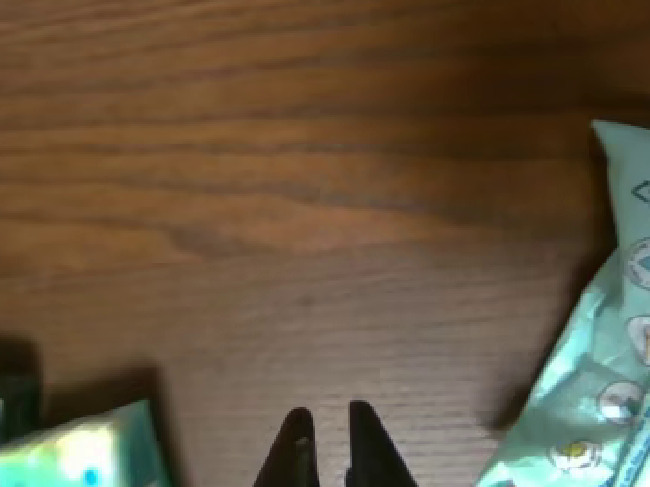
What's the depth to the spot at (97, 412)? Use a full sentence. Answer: The camera depth at the spot at (97, 412) is 0.217 metres.
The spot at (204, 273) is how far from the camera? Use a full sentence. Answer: The camera depth at the spot at (204, 273) is 0.207 metres.
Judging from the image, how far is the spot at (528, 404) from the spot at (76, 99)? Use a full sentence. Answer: The segment joining the spot at (528, 404) and the spot at (76, 99) has a length of 0.186 metres.
